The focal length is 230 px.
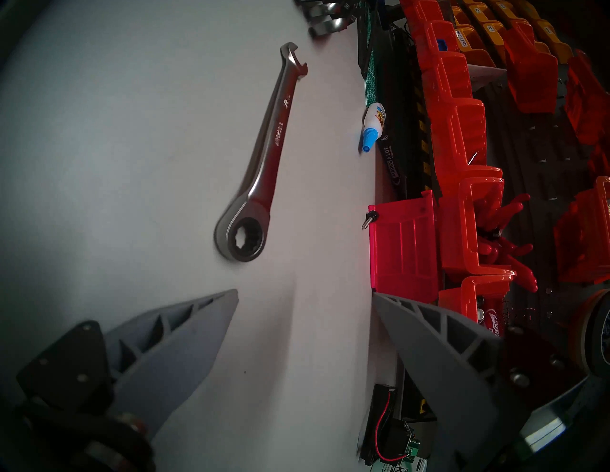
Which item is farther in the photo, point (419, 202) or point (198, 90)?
point (419, 202)

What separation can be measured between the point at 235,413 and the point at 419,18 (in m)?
0.585

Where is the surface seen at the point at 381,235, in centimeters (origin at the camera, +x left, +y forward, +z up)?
(-10.0, 28.5, -0.2)

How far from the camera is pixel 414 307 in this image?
0.086 meters

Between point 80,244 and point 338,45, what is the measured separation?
1.096 feet

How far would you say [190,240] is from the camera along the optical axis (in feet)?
0.328

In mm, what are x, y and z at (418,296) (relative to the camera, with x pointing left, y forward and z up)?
(-130, 248, -69)

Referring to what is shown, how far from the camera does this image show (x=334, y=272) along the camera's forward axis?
208 millimetres

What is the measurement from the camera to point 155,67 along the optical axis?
8.7cm

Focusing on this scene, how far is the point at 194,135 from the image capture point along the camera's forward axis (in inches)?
4.09

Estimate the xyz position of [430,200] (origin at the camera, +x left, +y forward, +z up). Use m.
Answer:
(-0.146, 0.251, 0.038)

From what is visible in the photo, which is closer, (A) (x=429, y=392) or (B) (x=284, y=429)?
(A) (x=429, y=392)

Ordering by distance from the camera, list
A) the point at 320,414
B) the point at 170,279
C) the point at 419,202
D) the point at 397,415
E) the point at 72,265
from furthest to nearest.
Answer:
1. the point at 397,415
2. the point at 419,202
3. the point at 320,414
4. the point at 170,279
5. the point at 72,265

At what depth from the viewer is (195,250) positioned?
10.1 cm

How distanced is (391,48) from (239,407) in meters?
0.837

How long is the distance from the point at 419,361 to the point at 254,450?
0.114 metres

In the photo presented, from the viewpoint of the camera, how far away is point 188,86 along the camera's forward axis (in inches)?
3.99

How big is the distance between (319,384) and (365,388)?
118mm

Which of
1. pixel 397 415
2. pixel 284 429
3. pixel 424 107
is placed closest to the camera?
pixel 284 429

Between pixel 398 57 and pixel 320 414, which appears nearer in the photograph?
pixel 320 414

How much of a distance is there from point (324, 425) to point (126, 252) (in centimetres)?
20.4

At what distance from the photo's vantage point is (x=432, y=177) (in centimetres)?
54.4

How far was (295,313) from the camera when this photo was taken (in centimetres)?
15.7
